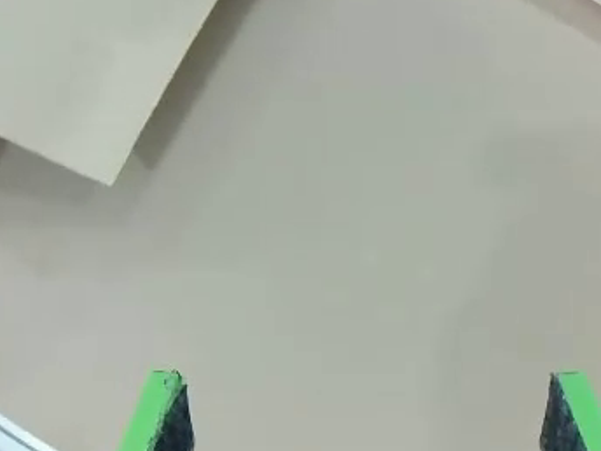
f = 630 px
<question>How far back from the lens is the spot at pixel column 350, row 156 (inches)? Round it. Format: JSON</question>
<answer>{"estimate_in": 15}</answer>
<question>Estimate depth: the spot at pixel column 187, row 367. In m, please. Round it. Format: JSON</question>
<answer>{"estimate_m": 0.40}</answer>
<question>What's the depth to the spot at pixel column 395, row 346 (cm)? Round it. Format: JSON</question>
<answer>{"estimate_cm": 39}</answer>
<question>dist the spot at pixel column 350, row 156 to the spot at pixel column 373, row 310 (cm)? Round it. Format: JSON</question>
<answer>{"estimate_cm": 10}</answer>
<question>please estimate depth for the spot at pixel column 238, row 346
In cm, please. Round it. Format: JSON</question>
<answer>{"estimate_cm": 40}</answer>
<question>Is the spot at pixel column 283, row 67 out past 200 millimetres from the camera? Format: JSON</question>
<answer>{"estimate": true}</answer>
